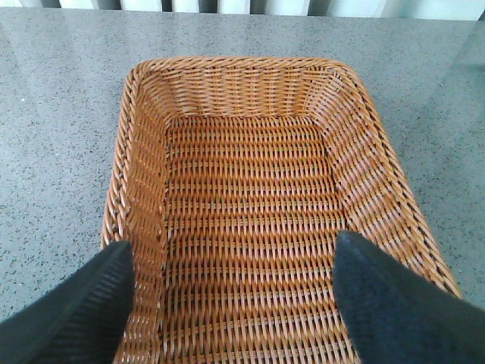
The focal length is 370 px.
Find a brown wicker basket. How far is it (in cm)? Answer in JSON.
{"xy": [248, 158], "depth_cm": 38.9}
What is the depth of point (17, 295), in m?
0.298
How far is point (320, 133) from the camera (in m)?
0.419
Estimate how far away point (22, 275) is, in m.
0.307
